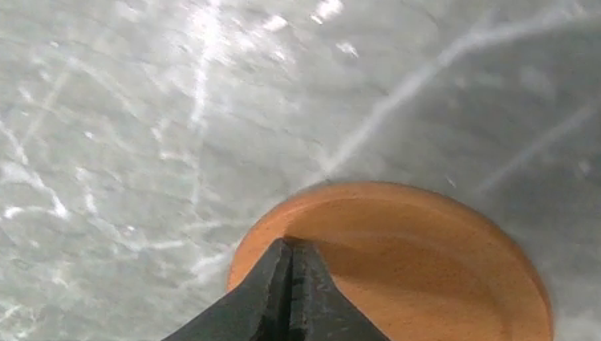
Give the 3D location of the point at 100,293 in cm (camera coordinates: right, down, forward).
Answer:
(-6.6, 4.1, 19.1)

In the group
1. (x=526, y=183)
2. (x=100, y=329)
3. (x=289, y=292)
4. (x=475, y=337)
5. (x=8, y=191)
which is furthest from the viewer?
(x=100, y=329)

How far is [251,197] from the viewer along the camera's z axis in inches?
6.13

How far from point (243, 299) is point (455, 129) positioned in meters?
0.06

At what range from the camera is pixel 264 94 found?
14.0 cm

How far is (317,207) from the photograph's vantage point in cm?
14.6

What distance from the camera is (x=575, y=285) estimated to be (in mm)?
142

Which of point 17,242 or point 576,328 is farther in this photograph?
point 17,242

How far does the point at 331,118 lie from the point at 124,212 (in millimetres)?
72

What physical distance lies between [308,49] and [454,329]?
3.32 inches

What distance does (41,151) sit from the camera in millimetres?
168

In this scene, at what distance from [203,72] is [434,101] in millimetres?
56

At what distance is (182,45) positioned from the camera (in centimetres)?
14.0

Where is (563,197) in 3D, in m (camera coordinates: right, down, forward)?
(0.062, 0.006, 0.132)

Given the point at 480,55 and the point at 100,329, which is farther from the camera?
the point at 100,329

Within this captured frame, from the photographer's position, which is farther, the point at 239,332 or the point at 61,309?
the point at 61,309

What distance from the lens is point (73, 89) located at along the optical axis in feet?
0.51

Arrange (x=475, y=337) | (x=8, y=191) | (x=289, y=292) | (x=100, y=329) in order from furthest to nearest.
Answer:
(x=100, y=329)
(x=8, y=191)
(x=475, y=337)
(x=289, y=292)

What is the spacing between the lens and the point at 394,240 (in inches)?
5.72

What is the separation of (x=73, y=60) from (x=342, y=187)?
0.252 ft

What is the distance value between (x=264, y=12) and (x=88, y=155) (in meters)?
0.07

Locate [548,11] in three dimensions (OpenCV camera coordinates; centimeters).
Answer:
(5.0, -3.2, 11.5)

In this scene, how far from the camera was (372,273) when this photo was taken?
5.94 inches
